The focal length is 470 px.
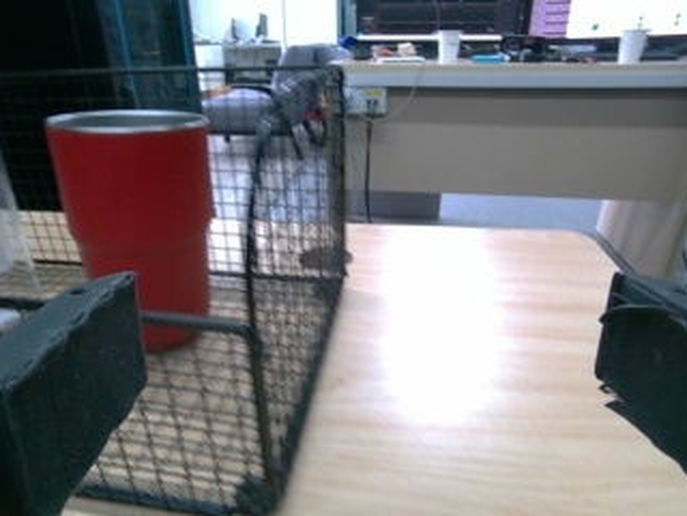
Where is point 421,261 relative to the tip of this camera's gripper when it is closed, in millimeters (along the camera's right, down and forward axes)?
(64, -4, 305)

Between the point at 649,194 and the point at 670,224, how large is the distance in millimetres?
140

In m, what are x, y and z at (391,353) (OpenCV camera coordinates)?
(0.031, 0.061, 0.298)

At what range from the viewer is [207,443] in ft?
0.744

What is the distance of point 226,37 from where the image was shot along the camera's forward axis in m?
4.897

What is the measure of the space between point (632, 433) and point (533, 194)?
1.465m

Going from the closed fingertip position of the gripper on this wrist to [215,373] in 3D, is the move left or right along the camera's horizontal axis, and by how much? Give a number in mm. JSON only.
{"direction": "left", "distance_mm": 82}

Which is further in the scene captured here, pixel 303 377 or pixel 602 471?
pixel 303 377

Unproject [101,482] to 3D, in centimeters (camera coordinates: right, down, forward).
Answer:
(-11.0, 10.2, 20.8)

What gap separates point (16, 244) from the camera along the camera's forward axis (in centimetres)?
29.8

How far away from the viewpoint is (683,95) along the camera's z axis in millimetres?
1420

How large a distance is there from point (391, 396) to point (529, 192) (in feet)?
4.847

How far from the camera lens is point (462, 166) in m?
1.559

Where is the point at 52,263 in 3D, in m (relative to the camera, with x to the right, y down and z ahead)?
(-0.264, 0.005, 0.414)

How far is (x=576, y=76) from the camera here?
1.395 metres

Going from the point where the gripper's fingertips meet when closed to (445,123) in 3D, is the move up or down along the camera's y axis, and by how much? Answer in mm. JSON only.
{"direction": "up", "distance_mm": 437}

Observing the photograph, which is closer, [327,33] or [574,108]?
[574,108]

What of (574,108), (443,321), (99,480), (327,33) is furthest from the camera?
(327,33)

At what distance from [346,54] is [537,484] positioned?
5.955 feet

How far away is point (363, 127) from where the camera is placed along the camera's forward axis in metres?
1.530

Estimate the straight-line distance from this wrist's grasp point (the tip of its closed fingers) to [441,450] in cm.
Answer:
15.0

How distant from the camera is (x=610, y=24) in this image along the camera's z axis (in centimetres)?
166.1

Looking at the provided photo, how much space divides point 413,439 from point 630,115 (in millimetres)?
1576

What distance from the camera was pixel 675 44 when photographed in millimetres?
1604

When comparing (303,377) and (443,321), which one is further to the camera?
(443,321)

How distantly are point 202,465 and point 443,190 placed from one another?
1.474 metres

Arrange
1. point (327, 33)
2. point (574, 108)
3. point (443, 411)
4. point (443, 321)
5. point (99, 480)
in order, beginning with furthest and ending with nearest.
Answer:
point (327, 33)
point (574, 108)
point (443, 321)
point (443, 411)
point (99, 480)
